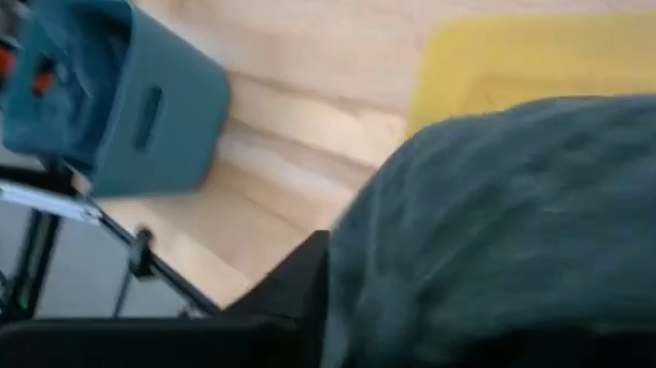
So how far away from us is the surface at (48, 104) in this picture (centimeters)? The depth is 42.1 cm.
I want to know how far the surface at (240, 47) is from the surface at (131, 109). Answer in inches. Roughly 5.9 in in a straight line.
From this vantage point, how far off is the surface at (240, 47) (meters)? 0.404 m.
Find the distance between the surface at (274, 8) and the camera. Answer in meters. Around 0.382 m.
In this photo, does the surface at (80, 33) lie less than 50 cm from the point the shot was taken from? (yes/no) yes
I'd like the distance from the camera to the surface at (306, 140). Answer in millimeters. 336 mm, roughly.
